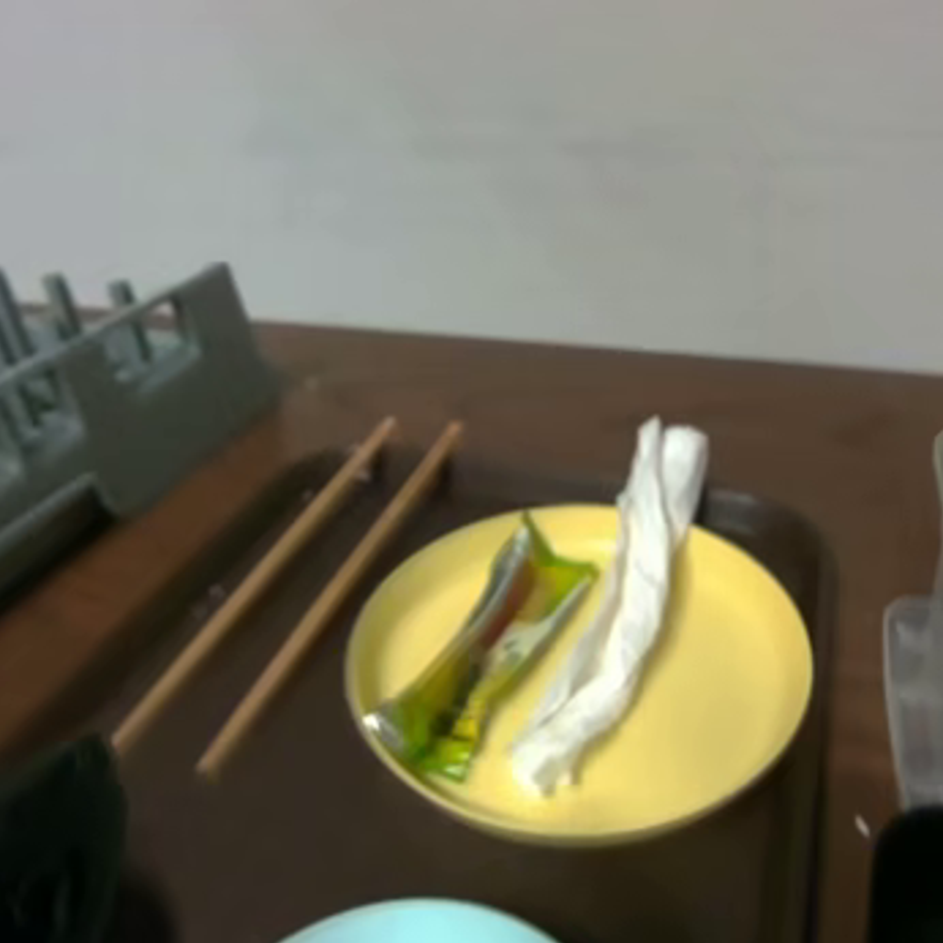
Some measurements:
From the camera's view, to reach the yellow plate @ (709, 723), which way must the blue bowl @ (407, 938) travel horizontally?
right

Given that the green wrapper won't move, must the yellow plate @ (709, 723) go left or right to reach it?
left

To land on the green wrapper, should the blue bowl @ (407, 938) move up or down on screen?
up

